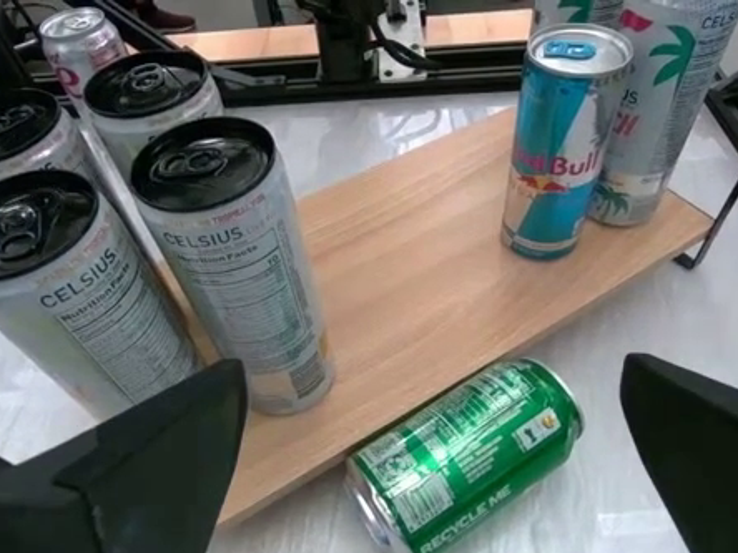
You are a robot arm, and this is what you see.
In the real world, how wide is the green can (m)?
0.062
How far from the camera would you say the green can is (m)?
0.258
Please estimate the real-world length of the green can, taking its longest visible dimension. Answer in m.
0.124
